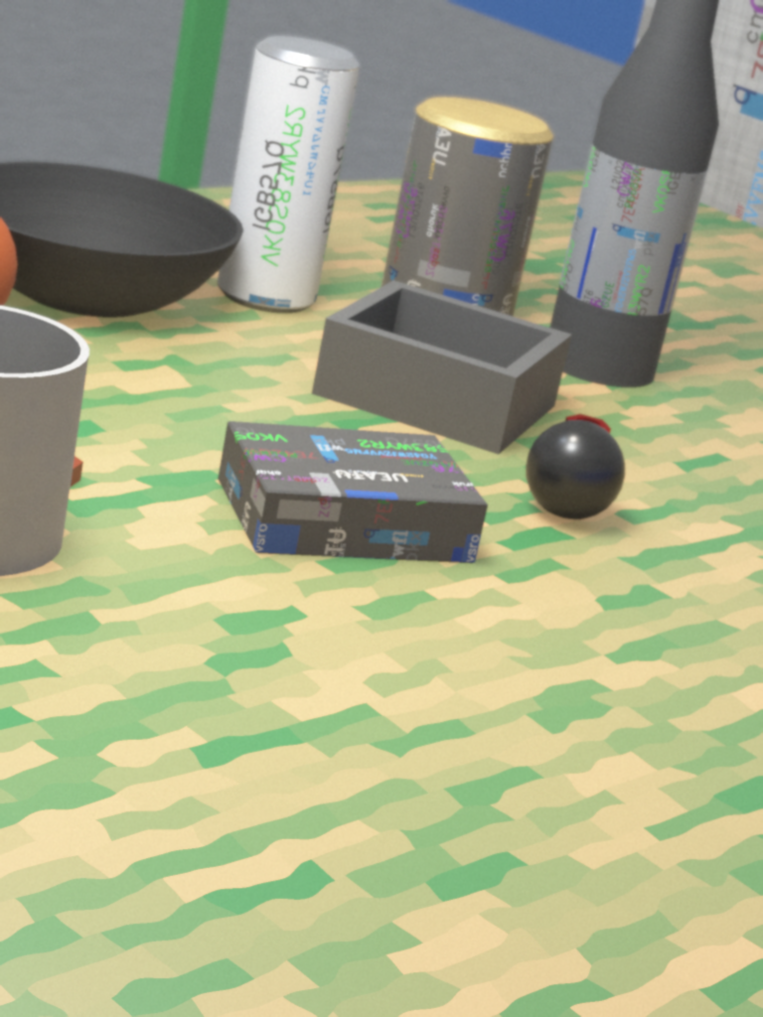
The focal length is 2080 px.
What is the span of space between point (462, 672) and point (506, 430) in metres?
0.228

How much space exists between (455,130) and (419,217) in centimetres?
5.1

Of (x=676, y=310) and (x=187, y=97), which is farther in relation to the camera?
(x=187, y=97)

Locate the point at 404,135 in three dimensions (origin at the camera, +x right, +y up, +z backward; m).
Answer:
(0.056, 0.891, -4.962)

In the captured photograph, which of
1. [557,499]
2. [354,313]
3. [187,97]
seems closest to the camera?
[557,499]

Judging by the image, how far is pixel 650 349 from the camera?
1.072 metres

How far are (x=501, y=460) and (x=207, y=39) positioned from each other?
2743 millimetres

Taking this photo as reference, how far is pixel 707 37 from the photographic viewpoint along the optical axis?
102.1 cm

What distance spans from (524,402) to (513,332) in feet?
0.204

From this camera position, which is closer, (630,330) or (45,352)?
(45,352)

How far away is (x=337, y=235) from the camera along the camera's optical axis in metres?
1.233

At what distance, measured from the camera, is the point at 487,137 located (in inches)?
41.82

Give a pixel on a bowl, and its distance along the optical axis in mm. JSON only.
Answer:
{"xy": [110, 224], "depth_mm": 1092}

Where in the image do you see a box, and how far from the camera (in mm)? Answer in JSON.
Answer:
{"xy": [350, 494], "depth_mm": 805}

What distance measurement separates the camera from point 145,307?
1.009m

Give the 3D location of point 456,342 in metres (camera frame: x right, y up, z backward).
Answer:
(0.037, 0.082, -1.028)

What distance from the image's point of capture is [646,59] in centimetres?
102.2

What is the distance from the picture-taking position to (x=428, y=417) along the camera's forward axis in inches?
37.75

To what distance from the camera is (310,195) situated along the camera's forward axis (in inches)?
41.42
